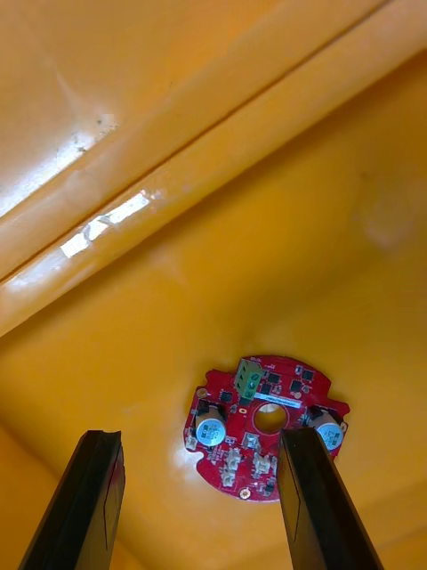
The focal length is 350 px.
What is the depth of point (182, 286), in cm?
18.4
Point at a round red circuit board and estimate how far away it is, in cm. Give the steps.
Pixel: (261, 440)
Opposite edges: (197, 470), (324, 375)
Apparent span = √((324 - 197)² + (470 - 375)²) = 159 px
True span ≈ 9.2 cm
Depth = focal length × true span / apparent span = 350 × 9.2 / 159 = 20.3 cm
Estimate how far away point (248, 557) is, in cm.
24.4
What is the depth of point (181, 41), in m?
0.150
